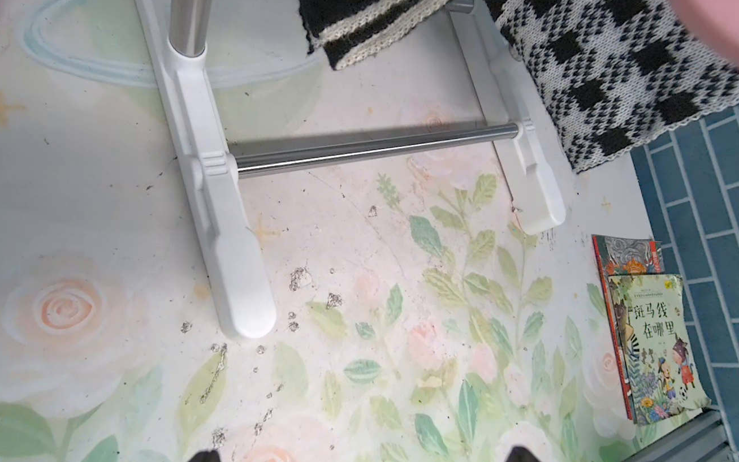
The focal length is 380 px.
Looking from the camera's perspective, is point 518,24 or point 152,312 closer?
point 152,312

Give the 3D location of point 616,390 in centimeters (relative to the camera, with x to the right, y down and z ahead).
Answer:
(32.7, 19.8, 50.7)

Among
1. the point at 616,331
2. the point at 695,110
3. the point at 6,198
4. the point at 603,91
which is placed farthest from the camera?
the point at 616,331

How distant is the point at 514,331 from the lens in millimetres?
435

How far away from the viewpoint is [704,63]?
0.263 m

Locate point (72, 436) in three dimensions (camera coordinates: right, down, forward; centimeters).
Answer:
(-18.5, 11.9, 23.3)

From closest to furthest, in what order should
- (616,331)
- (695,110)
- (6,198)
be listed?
(6,198) < (695,110) < (616,331)

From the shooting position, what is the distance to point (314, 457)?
30.0cm

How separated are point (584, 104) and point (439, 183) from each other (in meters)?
0.156

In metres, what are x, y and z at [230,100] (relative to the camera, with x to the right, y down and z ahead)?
(-0.122, -0.106, 0.329)

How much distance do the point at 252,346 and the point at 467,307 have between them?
227 mm

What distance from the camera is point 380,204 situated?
0.383 m

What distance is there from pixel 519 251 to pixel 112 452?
1.411ft

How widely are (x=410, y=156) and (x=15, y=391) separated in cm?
36.1

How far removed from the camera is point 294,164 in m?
0.339

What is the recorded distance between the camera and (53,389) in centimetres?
23.4

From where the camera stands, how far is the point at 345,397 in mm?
323

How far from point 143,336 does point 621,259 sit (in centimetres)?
62.0

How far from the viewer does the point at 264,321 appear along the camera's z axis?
0.261 metres

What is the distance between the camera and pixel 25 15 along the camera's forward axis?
0.268 m

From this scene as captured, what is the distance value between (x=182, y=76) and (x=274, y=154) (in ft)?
0.299

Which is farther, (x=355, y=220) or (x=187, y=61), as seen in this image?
(x=355, y=220)

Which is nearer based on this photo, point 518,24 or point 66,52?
point 66,52
